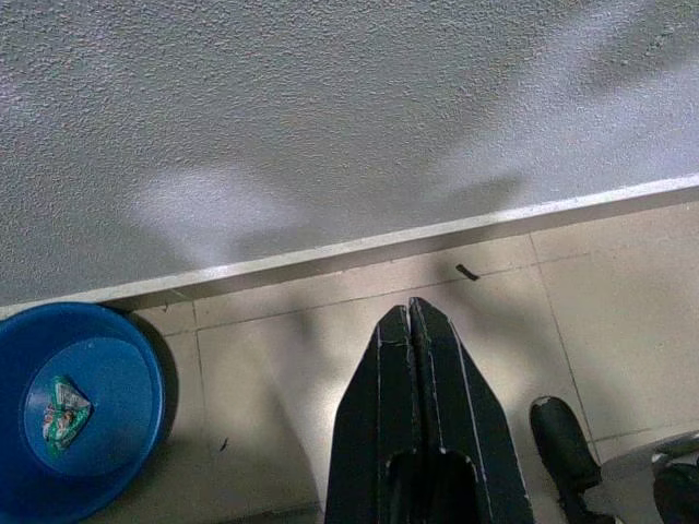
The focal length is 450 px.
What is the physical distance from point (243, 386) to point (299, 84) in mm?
554

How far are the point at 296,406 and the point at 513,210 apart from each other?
45.6cm

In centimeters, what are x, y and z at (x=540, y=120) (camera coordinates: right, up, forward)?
(17.2, 12.8, 40.2)

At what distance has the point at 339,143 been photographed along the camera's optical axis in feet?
1.218

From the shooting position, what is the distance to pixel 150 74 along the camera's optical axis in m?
0.253

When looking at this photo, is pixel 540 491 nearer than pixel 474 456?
No

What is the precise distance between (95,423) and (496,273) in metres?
0.694

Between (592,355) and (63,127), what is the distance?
0.769 metres

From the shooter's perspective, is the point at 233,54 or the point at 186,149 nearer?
the point at 233,54

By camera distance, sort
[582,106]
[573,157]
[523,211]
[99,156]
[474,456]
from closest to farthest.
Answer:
1. [474,456]
2. [99,156]
3. [582,106]
4. [573,157]
5. [523,211]

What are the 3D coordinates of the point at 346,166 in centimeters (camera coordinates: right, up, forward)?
(-0.4, 8.9, 41.7)

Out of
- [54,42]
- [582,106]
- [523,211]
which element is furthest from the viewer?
[523,211]

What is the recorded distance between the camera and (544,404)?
687 mm

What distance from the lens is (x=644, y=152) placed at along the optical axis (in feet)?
1.752

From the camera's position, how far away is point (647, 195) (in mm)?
684

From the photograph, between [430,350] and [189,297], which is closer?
[430,350]

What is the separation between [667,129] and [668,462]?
344mm

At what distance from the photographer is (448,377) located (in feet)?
0.257

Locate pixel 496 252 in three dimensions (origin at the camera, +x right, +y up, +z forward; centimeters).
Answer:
(25.2, 1.4, 77.0)

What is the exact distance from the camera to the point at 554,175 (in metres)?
0.550

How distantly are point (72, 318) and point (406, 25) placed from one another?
0.623 m

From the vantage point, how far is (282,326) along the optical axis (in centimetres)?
74.0

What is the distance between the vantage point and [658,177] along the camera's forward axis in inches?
25.58
